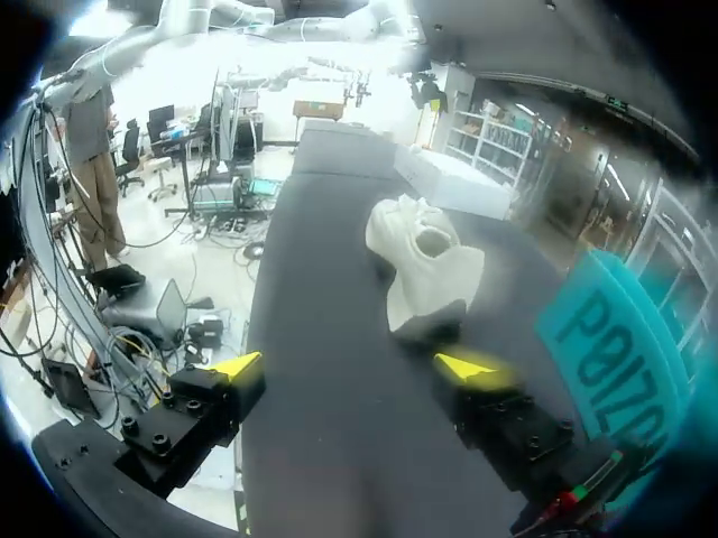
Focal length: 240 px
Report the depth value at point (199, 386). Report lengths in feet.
Approximately 0.2 ft.
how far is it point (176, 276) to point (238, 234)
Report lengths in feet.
Approximately 2.0 ft.
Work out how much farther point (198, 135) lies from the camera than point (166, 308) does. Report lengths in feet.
Approximately 2.5 ft.
